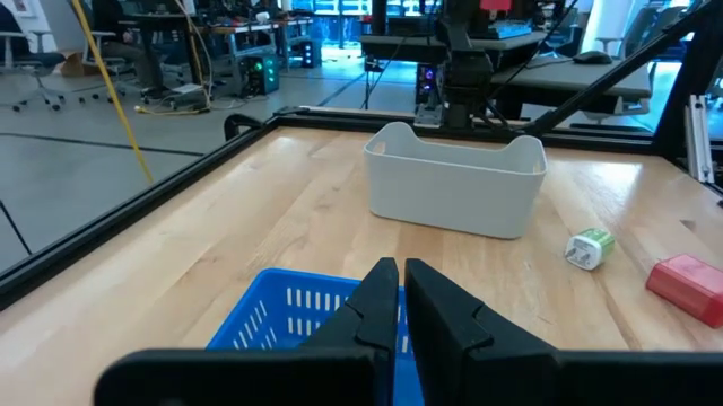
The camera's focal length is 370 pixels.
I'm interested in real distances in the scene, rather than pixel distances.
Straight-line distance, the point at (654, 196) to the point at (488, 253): 31 cm.
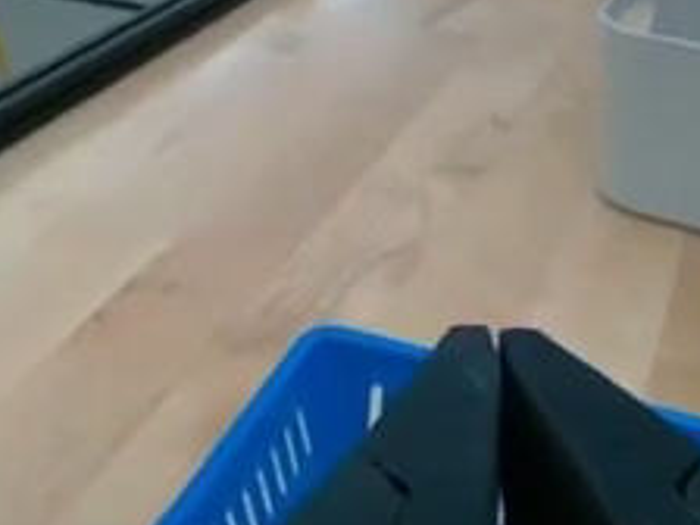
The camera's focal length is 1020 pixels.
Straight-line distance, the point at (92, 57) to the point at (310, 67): 12 cm.
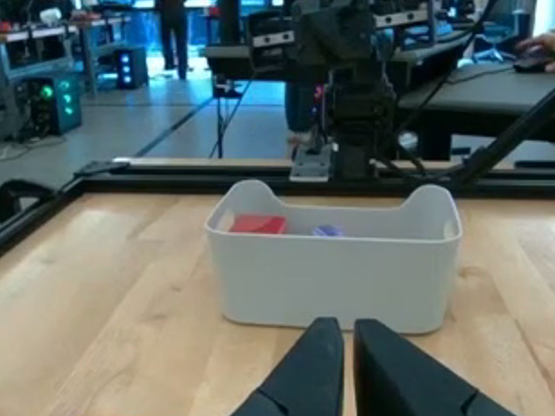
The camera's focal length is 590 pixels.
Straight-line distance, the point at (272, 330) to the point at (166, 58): 444 cm.
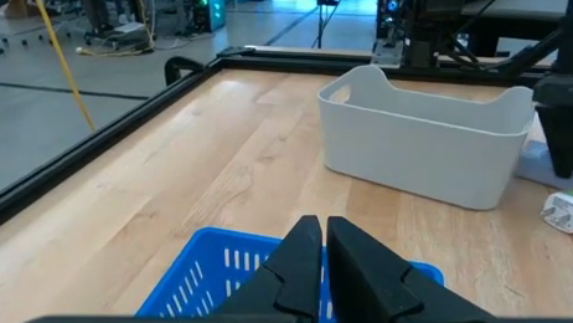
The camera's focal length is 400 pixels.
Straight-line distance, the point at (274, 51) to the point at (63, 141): 194 cm.
